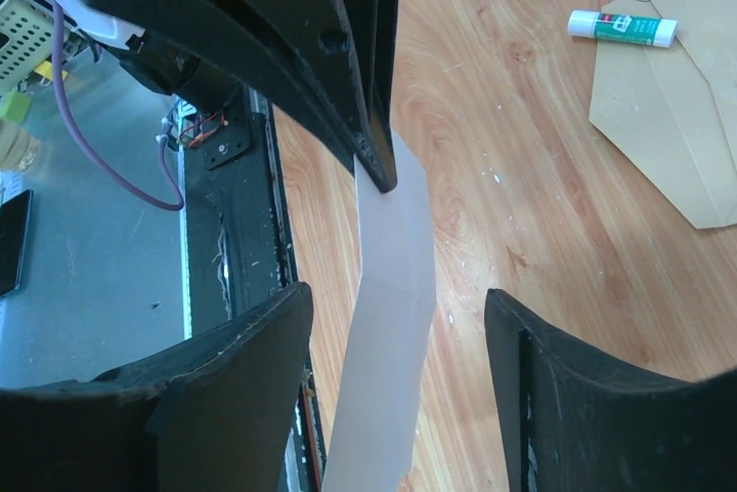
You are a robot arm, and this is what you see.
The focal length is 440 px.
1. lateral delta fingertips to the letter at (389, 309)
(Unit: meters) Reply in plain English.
Close to 0.004m to the left.
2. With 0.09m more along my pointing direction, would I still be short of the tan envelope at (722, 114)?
yes
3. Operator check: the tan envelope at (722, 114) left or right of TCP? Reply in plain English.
The answer is right.
